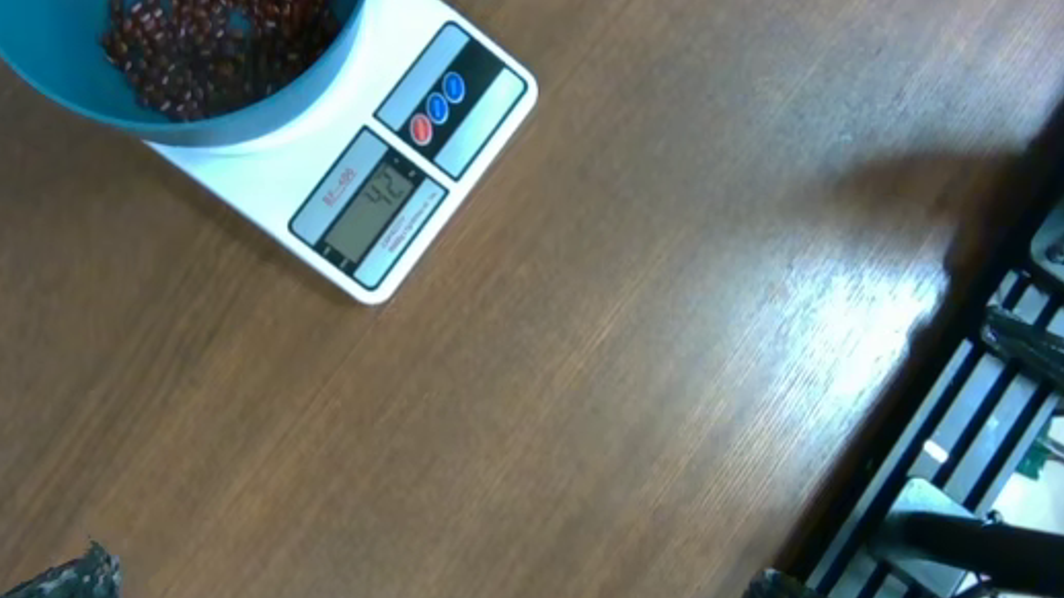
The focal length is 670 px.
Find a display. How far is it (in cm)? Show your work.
Location: (387, 190)
Endpoints: (340, 251), (399, 173)
Apparent size = √((399 − 340)² + (251 − 173)²) = 98 px
Actual size ≈ 5.1 cm
Depth = focal length × actual size / apparent size = 670 × 5.1 / 98 = 34.9 cm
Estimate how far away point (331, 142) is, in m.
0.342
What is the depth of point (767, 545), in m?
0.358
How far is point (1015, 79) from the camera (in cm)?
38.6
